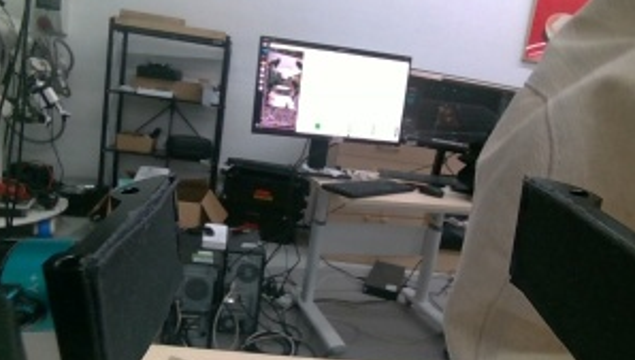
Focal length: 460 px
Which of these two is further from the camera: pixel (401, 88), pixel (533, 312)?

Pixel (401, 88)

Camera distance of pixel (148, 126)?

3.06m

Pick the nearer of pixel (397, 43) and pixel (82, 346).

Pixel (82, 346)

pixel (273, 50) or pixel (79, 295) nearer to camera

Pixel (79, 295)

Give me the direct distance from pixel (397, 43) to pixel (82, 346).

3.22m

